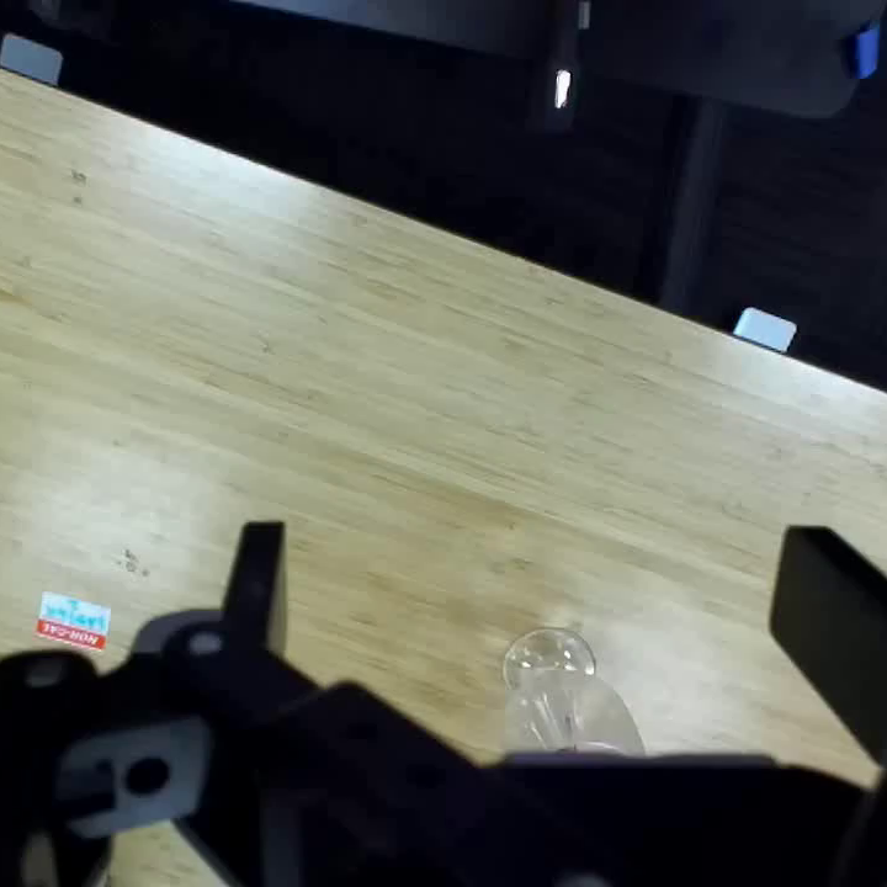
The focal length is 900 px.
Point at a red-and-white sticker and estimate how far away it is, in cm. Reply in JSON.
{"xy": [74, 620], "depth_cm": 66.6}
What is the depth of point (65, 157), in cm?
55.3
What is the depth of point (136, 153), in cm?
55.1
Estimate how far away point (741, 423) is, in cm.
59.2
